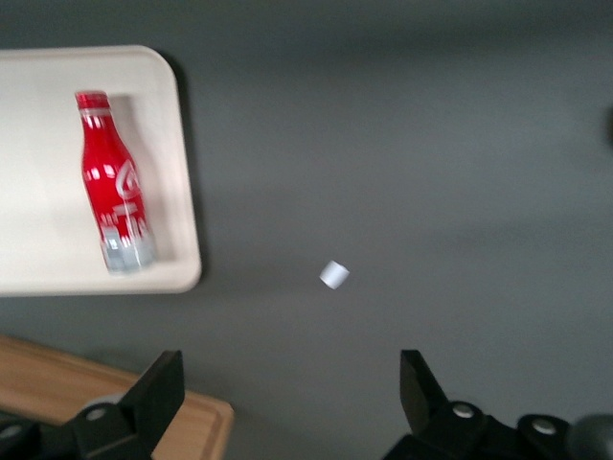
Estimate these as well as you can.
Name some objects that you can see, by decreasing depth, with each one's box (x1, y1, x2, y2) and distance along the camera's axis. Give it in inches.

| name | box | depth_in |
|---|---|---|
| small white cube | [320, 261, 350, 289] | 17.3 |
| white tray | [0, 46, 200, 295] | 17.0 |
| brown wooden board | [0, 335, 234, 460] | 16.4 |
| red bottle | [76, 91, 155, 273] | 14.1 |

